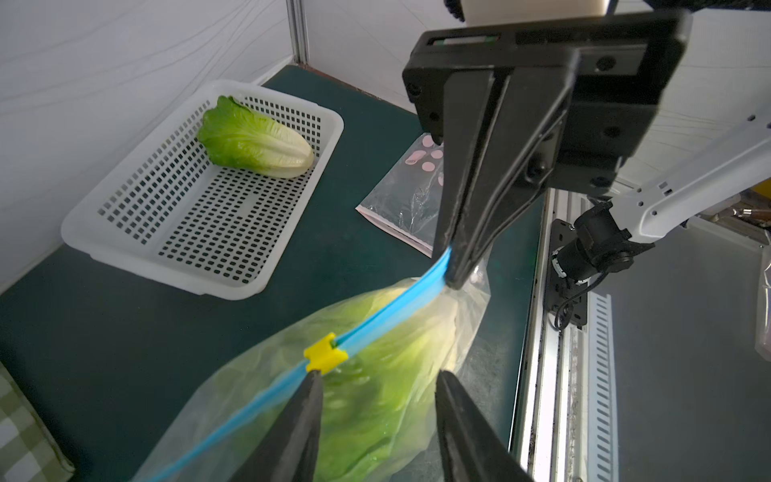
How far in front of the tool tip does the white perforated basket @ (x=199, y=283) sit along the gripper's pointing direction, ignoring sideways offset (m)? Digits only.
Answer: 0.194
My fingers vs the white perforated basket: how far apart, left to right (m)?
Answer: left 0.211
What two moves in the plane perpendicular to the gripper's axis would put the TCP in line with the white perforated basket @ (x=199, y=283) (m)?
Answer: left 0.211, down 0.104
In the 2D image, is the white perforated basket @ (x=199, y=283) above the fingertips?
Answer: yes
